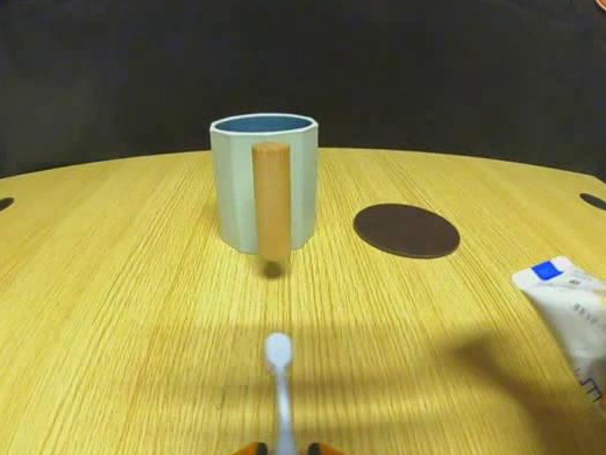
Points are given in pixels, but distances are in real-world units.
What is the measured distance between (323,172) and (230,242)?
19.9 cm

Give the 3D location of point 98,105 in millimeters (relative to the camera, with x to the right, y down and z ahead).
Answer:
(-301, -228, 481)

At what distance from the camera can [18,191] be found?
46.4 centimetres

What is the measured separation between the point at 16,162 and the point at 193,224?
0.46 metres

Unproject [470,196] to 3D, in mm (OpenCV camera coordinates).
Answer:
(200, -50, 417)

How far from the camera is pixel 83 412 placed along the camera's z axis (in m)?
0.15

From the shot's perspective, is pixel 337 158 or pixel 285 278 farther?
pixel 337 158

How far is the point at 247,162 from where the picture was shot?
9.51 inches

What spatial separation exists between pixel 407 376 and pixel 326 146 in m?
0.44

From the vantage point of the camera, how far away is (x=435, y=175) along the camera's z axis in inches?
18.50

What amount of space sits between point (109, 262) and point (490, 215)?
1.247ft

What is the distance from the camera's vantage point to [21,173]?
532mm

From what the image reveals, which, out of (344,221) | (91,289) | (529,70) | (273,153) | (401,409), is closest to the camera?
(401,409)

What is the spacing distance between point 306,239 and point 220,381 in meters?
0.16

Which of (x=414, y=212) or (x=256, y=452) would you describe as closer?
(x=256, y=452)

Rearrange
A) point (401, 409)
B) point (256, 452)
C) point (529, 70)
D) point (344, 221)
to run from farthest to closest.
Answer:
point (529, 70)
point (344, 221)
point (401, 409)
point (256, 452)

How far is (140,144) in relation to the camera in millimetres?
534

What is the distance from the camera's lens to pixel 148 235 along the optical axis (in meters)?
0.32

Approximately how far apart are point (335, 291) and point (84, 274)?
20.4 cm

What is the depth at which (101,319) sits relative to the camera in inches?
8.65

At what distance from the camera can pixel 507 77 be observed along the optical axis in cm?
45.6

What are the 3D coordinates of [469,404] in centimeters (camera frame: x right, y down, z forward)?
(9.3, 10.3, 16.5)

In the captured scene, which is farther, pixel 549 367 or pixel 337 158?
pixel 337 158
